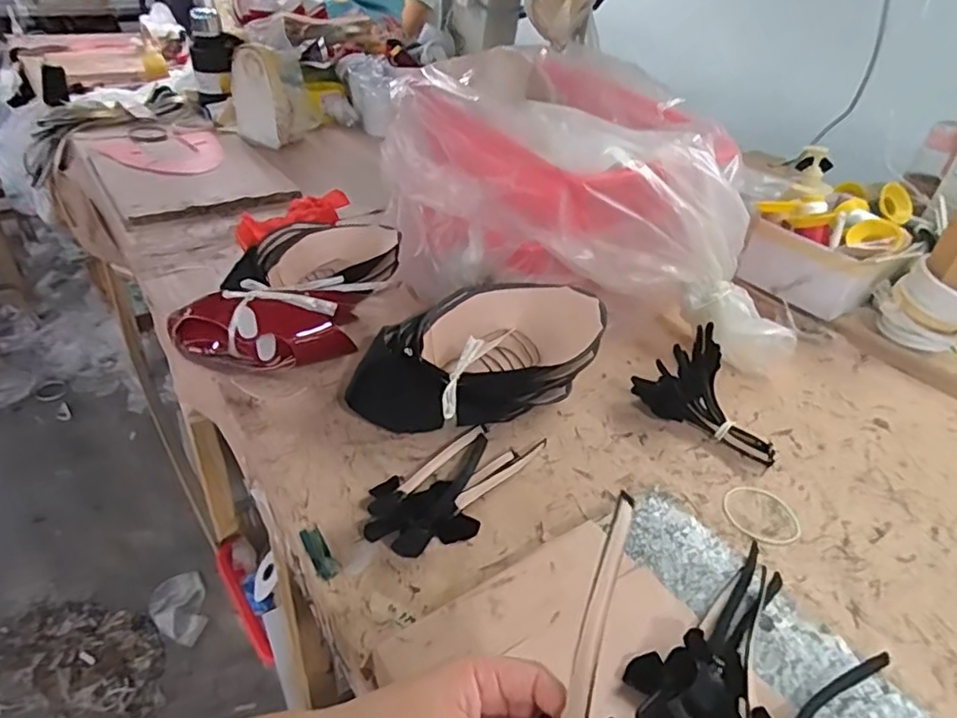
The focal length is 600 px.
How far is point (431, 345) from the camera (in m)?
0.639
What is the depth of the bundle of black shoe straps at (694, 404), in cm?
65.9
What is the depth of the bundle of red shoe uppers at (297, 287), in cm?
75.0
